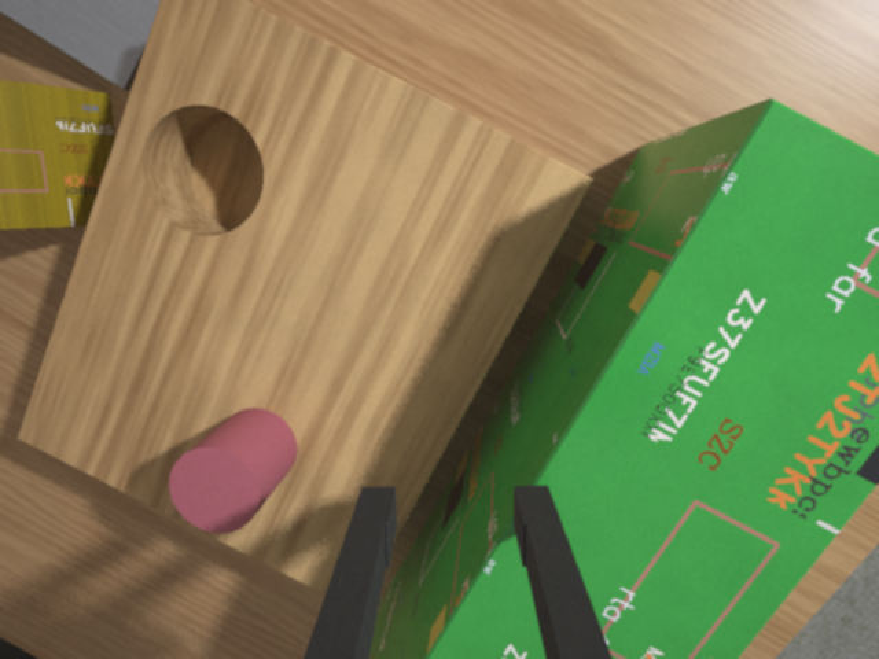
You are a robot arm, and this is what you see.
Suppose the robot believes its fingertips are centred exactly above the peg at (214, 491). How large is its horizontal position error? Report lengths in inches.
3.4 inches
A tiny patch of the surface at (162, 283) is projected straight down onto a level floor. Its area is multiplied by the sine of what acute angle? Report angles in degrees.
90°
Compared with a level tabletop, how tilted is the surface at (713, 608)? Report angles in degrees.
0°
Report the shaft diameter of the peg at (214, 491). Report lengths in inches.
1.2 inches
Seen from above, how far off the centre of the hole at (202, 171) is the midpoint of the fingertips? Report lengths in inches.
5.1 inches
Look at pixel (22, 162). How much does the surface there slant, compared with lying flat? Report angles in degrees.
58°
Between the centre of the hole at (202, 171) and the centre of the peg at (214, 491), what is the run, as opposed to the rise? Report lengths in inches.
4.1 inches
